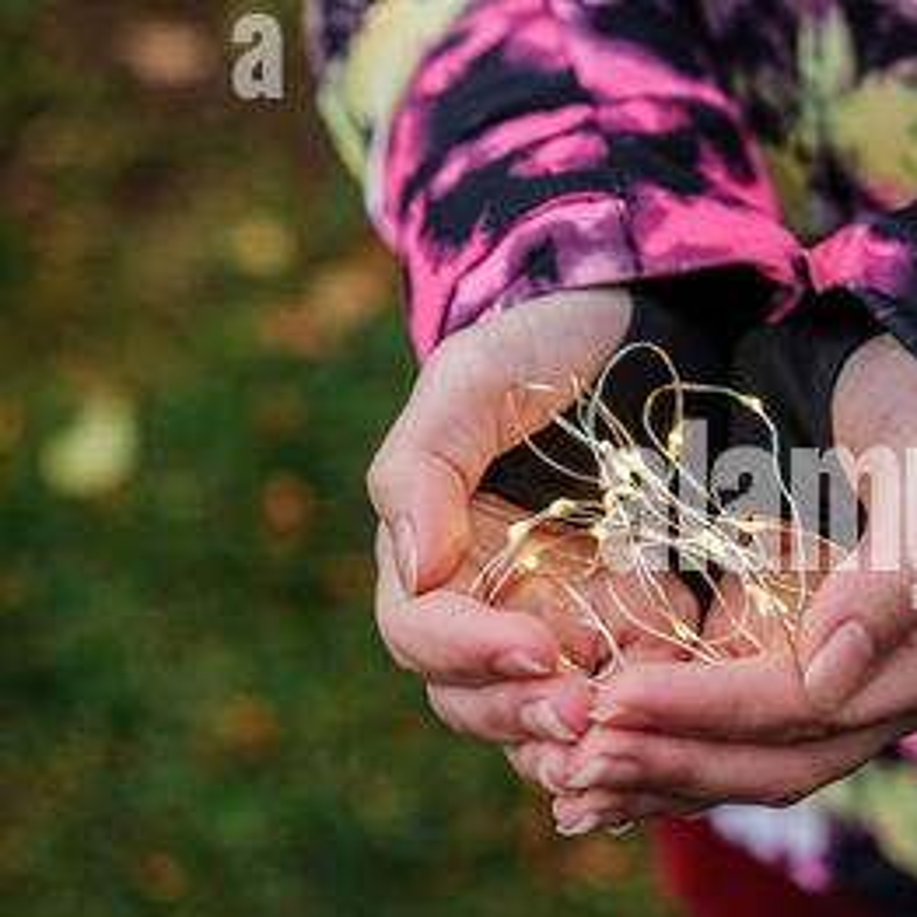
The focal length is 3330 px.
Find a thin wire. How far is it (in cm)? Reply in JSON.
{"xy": [652, 530], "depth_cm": 86.9}
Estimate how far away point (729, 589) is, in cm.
87.3
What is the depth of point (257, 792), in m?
1.551
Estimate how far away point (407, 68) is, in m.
0.927
